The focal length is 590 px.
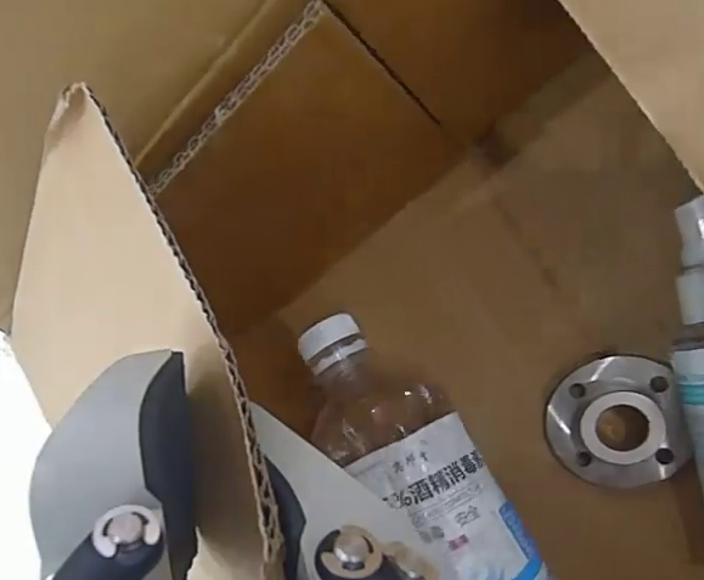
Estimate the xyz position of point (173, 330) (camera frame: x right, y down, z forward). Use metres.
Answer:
(-0.038, 0.008, 0.123)

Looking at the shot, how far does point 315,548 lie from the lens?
0.089 metres

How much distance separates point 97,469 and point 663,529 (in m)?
0.222

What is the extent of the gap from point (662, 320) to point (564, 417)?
0.161 ft

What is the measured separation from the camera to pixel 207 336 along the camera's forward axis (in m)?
0.115

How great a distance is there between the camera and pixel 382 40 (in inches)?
7.46

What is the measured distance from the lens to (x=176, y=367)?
0.375 feet

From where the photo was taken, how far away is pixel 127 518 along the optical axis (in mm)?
80

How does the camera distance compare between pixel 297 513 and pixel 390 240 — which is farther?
pixel 390 240

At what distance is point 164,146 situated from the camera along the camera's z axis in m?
0.179

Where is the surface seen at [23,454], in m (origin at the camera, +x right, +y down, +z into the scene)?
(-0.259, 0.125, 0.411)

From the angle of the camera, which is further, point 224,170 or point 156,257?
point 224,170

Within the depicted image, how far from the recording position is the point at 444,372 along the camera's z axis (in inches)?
10.64

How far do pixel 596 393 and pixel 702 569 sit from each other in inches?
3.00

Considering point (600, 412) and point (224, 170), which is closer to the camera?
point (224, 170)

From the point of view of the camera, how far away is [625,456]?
22.7cm

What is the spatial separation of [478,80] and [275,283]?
0.111 m

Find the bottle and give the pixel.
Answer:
(433,491)
